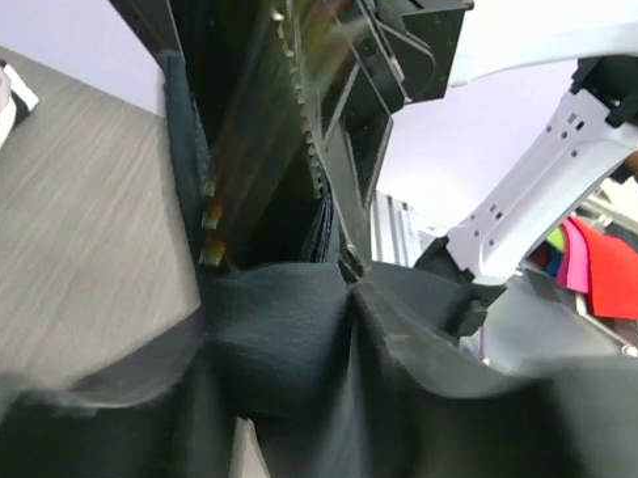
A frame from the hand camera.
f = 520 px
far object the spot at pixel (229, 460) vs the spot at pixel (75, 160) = The spot at pixel (75, 160).
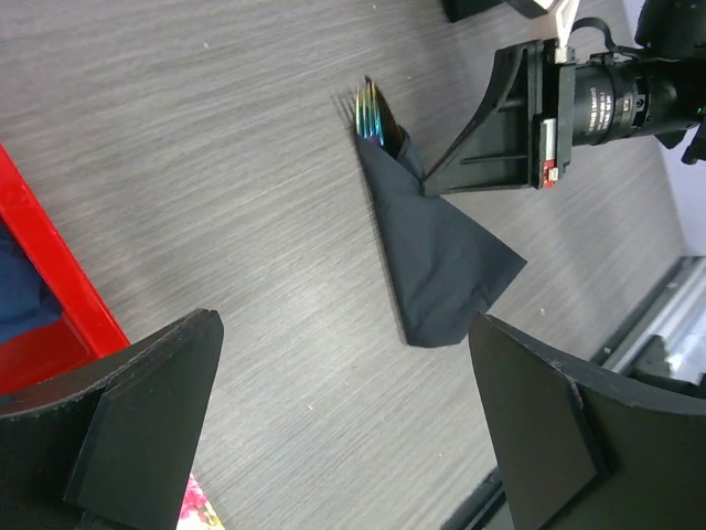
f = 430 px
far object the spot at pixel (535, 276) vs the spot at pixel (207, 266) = The spot at pixel (535, 276).
